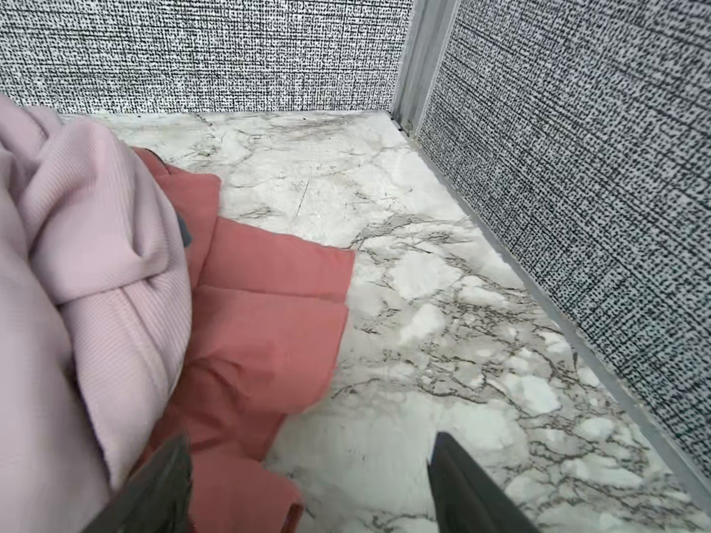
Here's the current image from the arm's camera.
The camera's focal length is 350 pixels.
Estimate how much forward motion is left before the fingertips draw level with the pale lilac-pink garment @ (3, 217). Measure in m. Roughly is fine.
about 0.06 metres
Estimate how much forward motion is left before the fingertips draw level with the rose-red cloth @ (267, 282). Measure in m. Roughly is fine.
about 0.14 metres
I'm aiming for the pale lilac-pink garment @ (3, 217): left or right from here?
left
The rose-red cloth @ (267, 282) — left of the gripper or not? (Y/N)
Y
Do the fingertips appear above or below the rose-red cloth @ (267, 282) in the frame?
below
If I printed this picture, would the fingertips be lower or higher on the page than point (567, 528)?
higher
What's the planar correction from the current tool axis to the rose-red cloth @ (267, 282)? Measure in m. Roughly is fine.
left 0.03 metres; down 0.03 metres
